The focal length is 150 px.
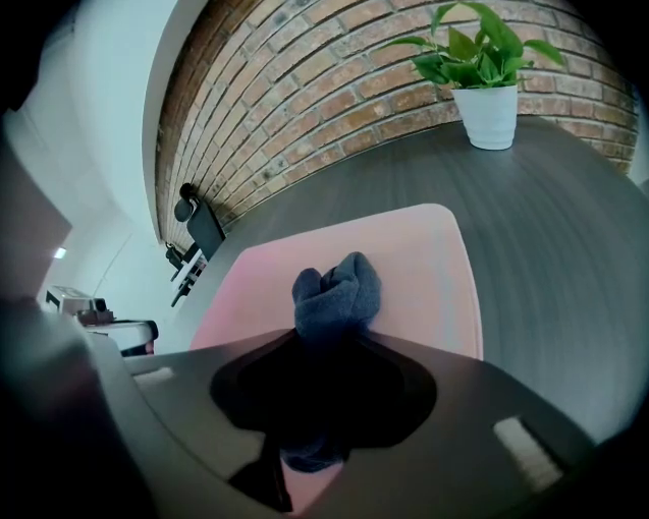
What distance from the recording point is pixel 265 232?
385 mm

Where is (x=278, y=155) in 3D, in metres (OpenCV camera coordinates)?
(-0.162, -0.367, 0.465)

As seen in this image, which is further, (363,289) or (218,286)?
(218,286)

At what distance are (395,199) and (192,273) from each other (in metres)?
1.602

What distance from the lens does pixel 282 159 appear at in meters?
0.475

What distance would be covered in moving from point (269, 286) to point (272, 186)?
52.4cm

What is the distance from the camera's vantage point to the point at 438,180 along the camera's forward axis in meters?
0.166

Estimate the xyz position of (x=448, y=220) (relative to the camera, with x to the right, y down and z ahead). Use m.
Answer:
(0.125, -0.038, 0.128)

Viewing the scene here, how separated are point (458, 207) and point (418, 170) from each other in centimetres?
11.1

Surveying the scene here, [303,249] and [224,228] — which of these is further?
[224,228]

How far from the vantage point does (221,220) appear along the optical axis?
96.4 cm

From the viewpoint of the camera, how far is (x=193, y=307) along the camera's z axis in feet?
1.302

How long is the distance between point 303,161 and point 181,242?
8.933ft

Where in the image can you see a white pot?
(487, 96)

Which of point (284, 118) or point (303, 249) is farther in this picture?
point (284, 118)

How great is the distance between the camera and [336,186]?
0.318 metres

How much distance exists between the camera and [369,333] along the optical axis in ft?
0.292

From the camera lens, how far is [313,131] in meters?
0.372

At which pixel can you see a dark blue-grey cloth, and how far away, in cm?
(337, 289), 10.3 cm
